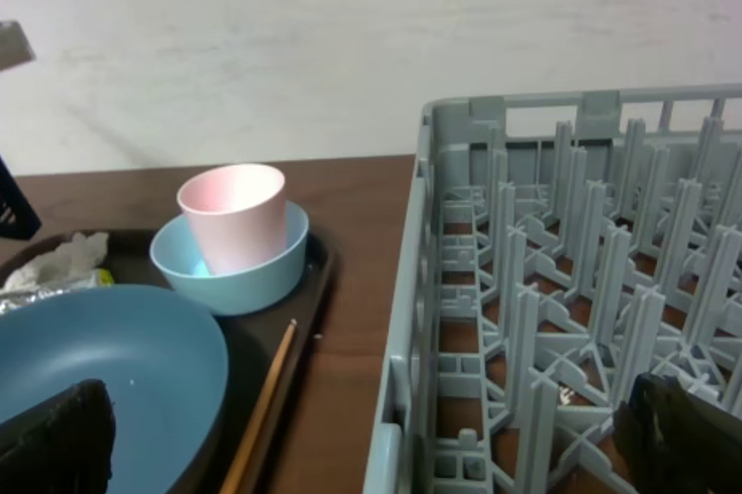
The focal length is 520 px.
Q: Sweeping left in the camera image, does the gripper travel away from or toward the pink cup?
a. away from
b. toward
A: b
Q: To tow the pink cup further from the centre of the photo, which side of it should the rope be tied to, right or left?
a. left
b. right
A: a
Q: The light blue bowl at column 240, row 292 sits toward which compass direction, west or east, if this photo was taken with the camera level and looking north?
a. east
b. west
A: b
